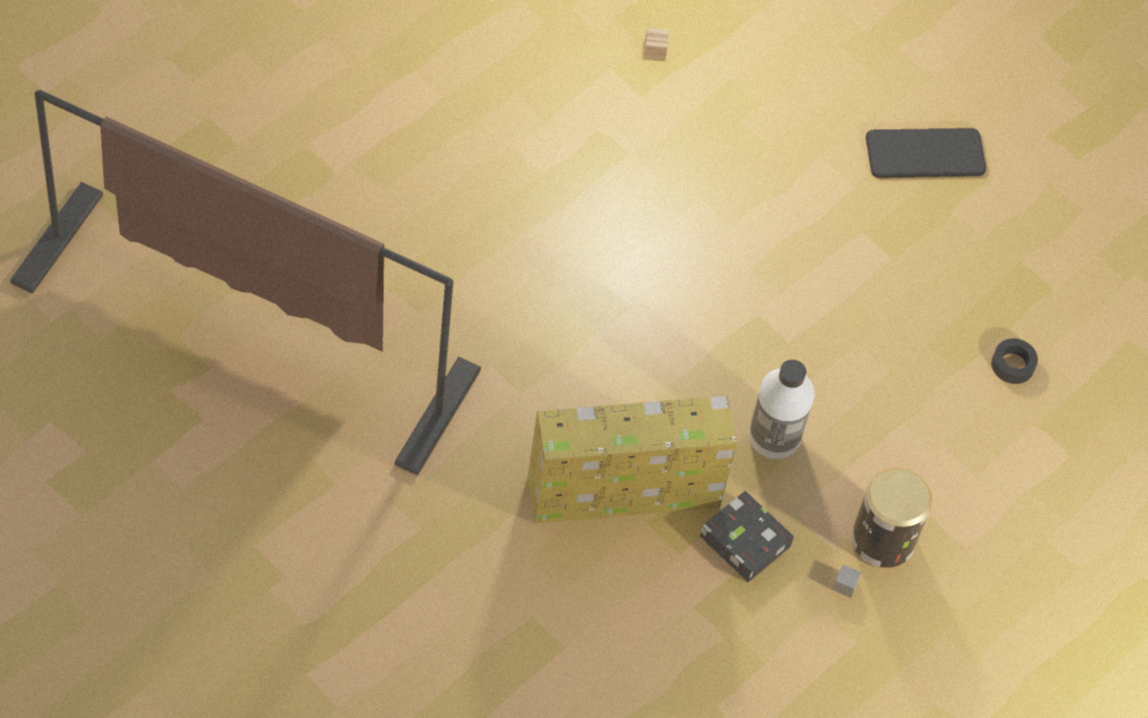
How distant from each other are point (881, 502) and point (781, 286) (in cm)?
37.6

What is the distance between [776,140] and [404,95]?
464 millimetres

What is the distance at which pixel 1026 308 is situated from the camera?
3.471 m

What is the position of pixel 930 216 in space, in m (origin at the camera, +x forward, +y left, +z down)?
(3.529, -0.438, -0.175)

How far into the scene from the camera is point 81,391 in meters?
3.304

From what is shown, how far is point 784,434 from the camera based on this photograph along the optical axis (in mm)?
3286

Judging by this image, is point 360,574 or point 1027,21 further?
point 1027,21

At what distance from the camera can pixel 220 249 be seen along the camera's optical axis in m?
3.270

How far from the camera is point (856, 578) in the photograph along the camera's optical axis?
3235 millimetres

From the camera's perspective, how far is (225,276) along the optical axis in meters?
3.317

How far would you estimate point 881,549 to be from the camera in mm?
3232

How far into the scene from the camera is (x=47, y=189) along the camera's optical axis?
3.316 m

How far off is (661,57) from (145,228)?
71.4 cm

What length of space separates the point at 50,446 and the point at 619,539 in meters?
0.655

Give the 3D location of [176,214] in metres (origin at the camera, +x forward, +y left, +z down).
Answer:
(3.209, 0.444, -0.161)

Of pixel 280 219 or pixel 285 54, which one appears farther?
pixel 285 54

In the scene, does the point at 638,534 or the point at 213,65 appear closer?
the point at 638,534
